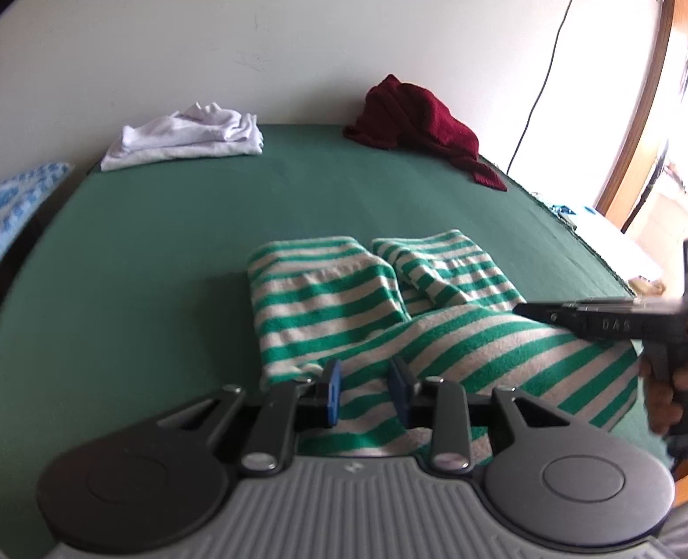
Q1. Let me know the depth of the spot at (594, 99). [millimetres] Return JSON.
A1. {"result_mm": 731}

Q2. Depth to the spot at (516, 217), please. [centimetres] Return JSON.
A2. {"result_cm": 42.8}

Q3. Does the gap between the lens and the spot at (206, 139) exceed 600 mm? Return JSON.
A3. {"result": false}

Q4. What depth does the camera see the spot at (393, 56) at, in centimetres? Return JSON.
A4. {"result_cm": 57.6}

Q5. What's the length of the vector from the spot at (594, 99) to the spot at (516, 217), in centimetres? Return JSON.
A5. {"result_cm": 84.2}

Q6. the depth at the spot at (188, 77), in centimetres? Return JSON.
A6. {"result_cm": 49.2}

